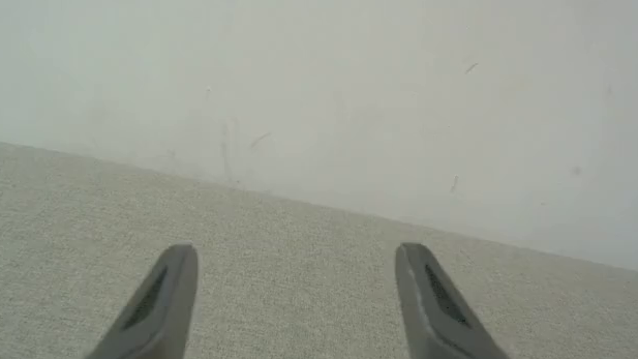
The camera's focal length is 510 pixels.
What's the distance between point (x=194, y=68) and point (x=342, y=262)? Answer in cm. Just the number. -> 30
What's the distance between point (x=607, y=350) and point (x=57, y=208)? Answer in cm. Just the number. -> 38
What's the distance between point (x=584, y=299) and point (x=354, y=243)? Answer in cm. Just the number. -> 18
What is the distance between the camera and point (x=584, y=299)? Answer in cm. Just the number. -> 39
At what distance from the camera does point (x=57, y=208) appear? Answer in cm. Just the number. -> 35
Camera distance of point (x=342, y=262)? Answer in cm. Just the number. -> 36
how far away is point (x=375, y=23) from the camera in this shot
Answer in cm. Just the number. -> 52
